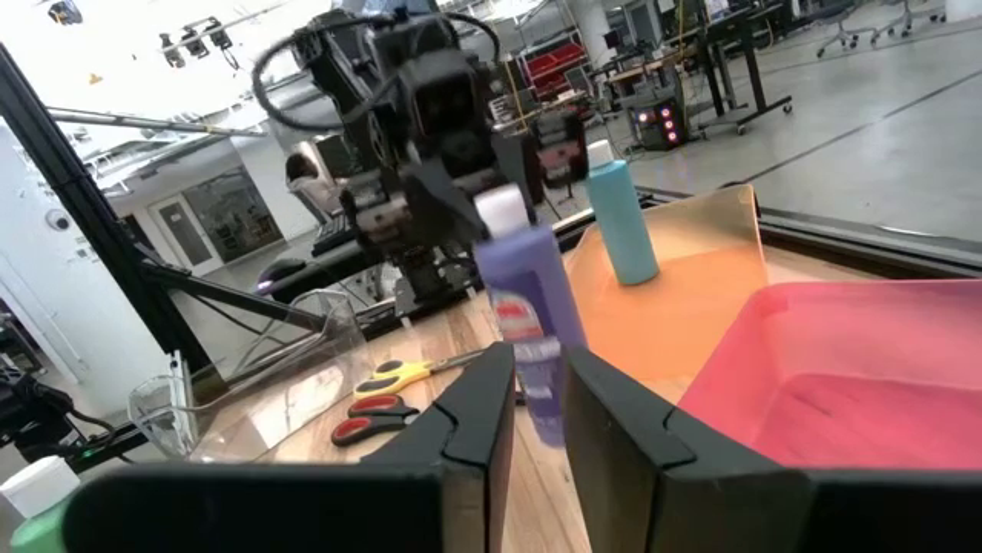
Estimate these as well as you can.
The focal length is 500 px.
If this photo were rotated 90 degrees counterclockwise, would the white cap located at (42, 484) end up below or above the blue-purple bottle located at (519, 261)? below
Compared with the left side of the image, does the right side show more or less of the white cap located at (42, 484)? less
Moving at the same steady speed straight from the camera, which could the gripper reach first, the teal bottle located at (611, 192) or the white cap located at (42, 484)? the white cap
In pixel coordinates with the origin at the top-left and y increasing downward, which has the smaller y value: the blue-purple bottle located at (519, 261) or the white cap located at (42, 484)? the blue-purple bottle
